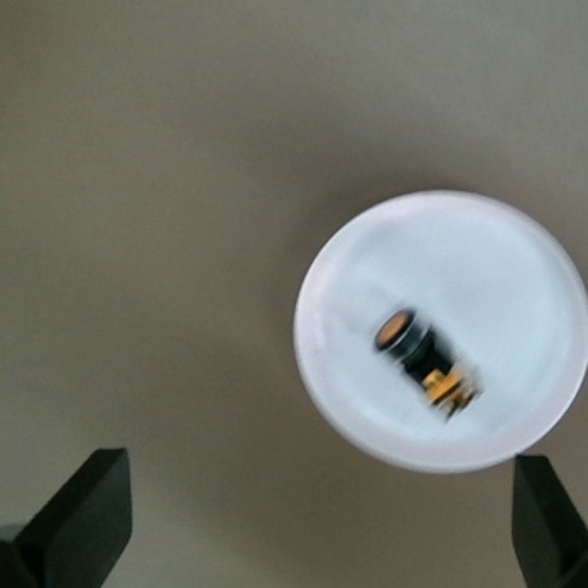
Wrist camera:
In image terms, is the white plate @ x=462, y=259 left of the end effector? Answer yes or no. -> No.
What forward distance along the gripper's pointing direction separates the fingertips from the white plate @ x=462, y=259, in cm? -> 24.6
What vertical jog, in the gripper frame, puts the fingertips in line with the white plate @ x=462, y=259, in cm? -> 1.5 up
